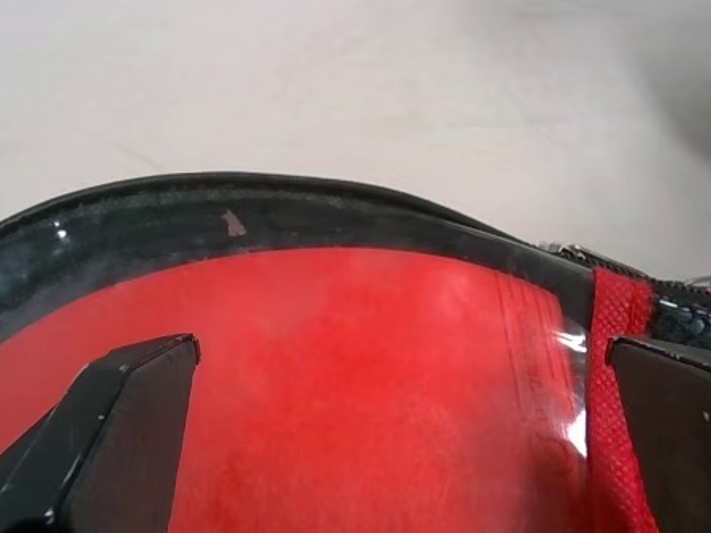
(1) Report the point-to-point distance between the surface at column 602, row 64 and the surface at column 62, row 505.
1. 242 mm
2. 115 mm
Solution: 1.
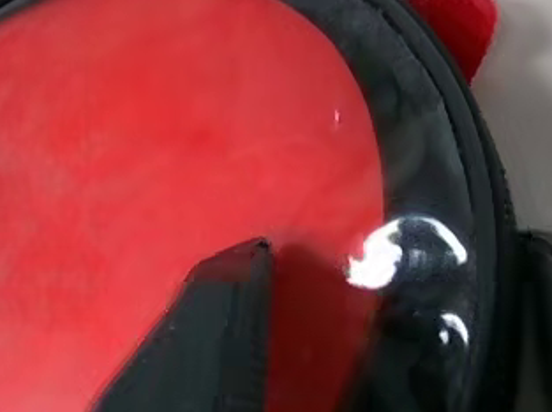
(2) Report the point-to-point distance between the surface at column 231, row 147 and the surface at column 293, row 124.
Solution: 12 mm.
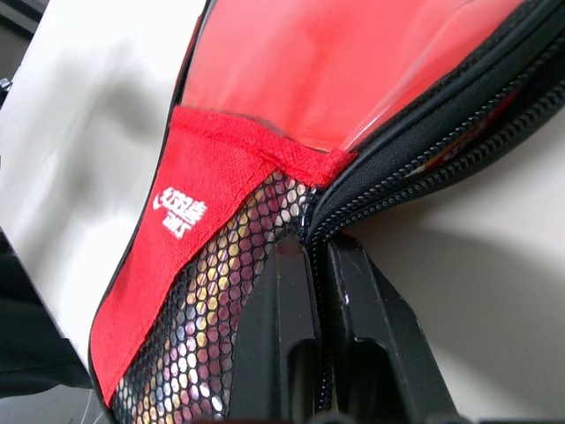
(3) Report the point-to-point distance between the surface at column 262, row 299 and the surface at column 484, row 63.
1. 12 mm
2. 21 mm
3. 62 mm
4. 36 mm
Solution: 3.
